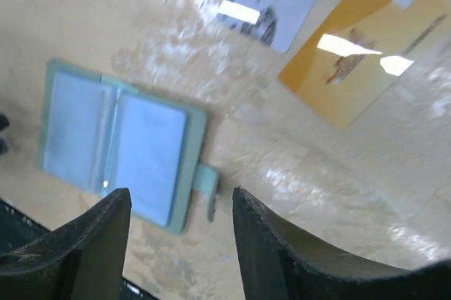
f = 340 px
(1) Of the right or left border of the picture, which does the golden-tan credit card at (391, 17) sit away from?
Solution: left
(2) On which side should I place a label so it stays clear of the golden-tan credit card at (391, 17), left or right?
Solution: left
